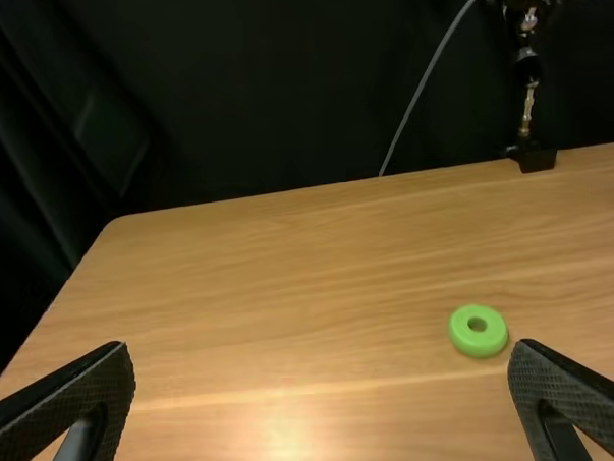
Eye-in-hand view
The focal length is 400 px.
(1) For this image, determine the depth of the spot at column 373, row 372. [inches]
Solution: 14.4 in
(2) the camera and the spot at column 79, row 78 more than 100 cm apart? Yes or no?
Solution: No
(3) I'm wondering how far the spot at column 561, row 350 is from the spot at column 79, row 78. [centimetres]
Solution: 71.2 cm
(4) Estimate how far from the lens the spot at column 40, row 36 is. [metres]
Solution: 0.568 m
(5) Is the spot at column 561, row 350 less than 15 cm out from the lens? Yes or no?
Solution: No
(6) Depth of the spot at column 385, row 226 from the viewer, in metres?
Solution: 0.529 m
